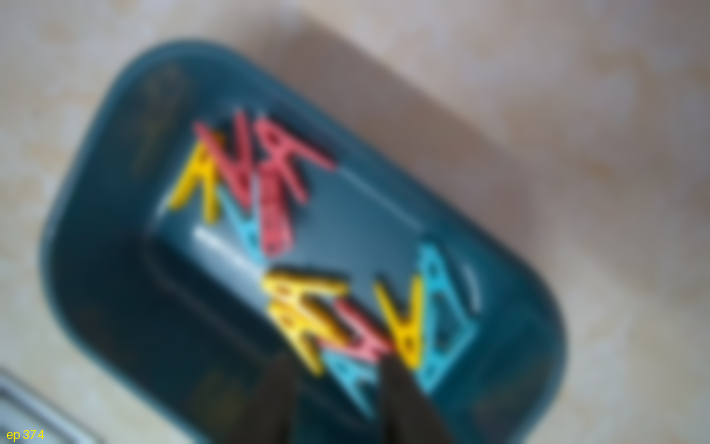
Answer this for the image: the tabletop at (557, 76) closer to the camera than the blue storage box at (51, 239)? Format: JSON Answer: {"value": false}
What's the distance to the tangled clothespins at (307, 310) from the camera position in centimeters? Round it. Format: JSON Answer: {"value_cm": 21}
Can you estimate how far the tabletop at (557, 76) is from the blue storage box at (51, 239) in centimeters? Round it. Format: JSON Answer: {"value_cm": 30}
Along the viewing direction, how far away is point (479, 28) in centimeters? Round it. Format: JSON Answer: {"value_cm": 19}
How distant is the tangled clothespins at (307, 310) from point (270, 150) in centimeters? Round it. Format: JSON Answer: {"value_cm": 10}
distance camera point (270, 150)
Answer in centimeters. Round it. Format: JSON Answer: {"value_cm": 19}
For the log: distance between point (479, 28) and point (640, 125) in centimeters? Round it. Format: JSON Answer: {"value_cm": 11}
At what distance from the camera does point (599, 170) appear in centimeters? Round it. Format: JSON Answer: {"value_cm": 20}
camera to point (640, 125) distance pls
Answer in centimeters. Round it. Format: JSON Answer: {"value_cm": 20}
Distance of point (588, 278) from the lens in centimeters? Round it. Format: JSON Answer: {"value_cm": 21}
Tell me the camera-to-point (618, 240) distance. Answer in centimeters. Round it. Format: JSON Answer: {"value_cm": 21}
